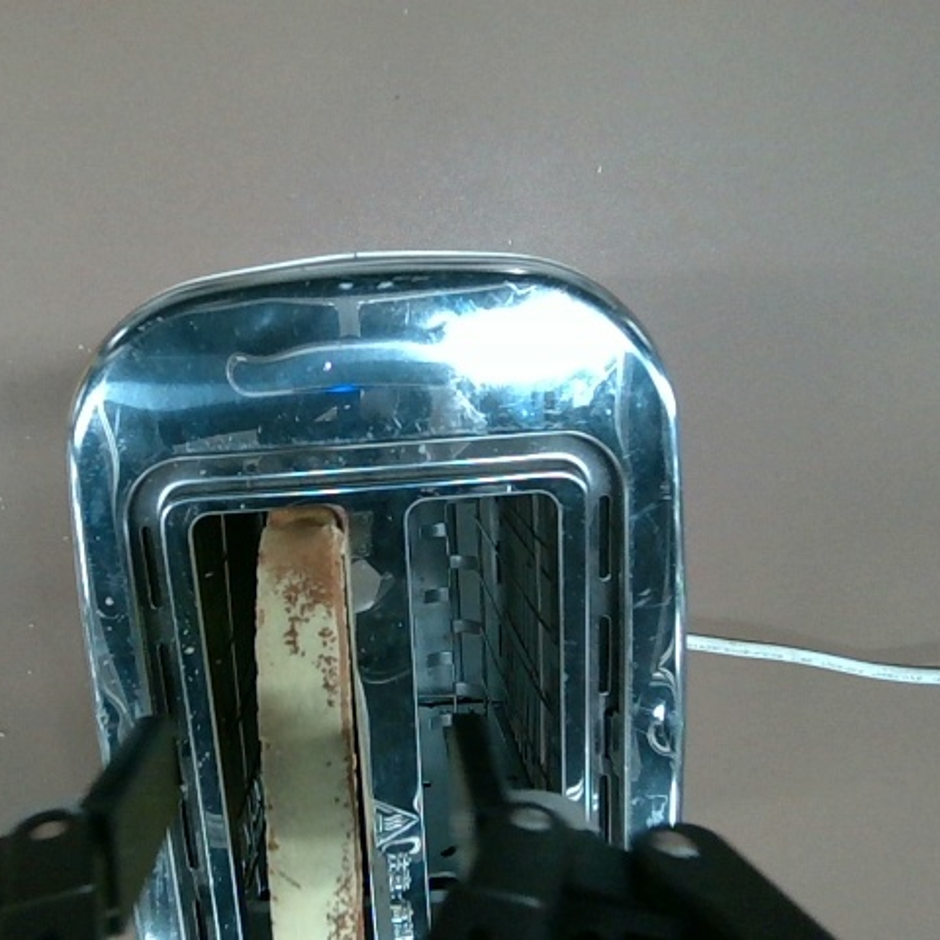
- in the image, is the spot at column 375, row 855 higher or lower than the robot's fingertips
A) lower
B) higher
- A
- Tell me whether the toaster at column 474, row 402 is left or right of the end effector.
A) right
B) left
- A
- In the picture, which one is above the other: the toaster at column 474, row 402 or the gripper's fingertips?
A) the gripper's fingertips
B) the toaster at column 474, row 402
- B
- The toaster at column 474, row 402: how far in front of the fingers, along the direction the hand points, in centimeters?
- 1.9 cm
